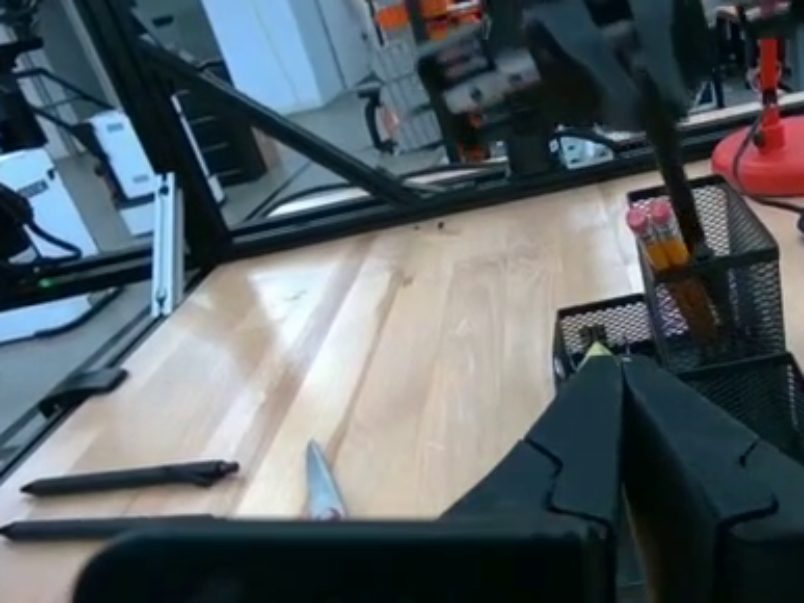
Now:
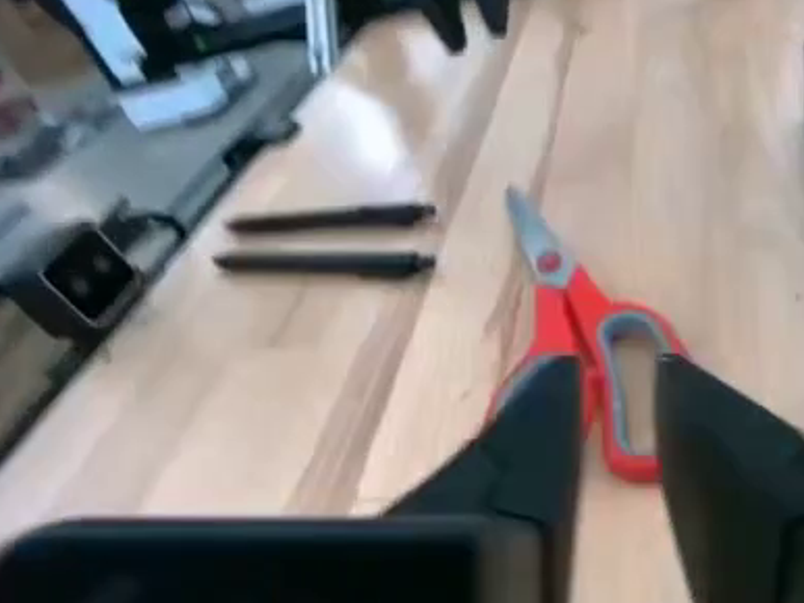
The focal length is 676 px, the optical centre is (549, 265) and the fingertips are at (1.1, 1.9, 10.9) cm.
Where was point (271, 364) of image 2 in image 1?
out of view
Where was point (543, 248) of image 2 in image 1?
[326, 504]
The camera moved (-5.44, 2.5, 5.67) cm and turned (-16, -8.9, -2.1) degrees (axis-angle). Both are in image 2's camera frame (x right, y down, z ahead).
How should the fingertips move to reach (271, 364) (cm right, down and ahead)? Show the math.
Match in image 1: out of view, so can't triangulate
Estimated depth ~ 30.1 cm
Right of the camera = (x - centre x) * depth / focal length = (271 - 549) * 30.1 / 676 = -12.4 cm
Down from the camera = (y - centre y) * depth / focal length = (364 - 265) * 30.1 / 676 = 4.4 cm
From the fingertips = (right, down, depth) - fingertips = (-12.4, 4.4, 30.1) - (1.1, 1.9, 10.9) = (-13.5, 2.5, 19.2) cm
Is that point where the fingertips would close? no
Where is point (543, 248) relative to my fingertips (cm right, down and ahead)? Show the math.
Match in image 1: (326, 504)
Lens distortion: small
With the camera's turn undone = (326, 504) rotated by (16, 8.9, 2.1) degrees = (442, 295)
Shift in x = 442 - 543 = -101 px
Pixels from centre = 442 - 549 = -107 px
Depth = (focal length * move right - pixels from centre * move ahead) / shift = (676 * (-5.44) - (-107) * 5.67) / (-101) = (-3677.44 - (-606.69)) / (-101) = -3070.75 / (-101) = 30.4 cm
Right of the camera = (x - centre x) * depth / focal length = (543 - 549) * 30.4 / 676 = -0.3 cm
Down from the camera = (y - centre y) * depth / focal length = (248 - 265) * 30.4 / 676 = -0.8 cm
From the fingertips = (right, down, depth) - fingertips = (-0.3, -0.8, 30.4) - (1.1, 1.9, 10.9) = (-1.4, -2.7, 19.5) cm
Is that point where the fingertips would close? no
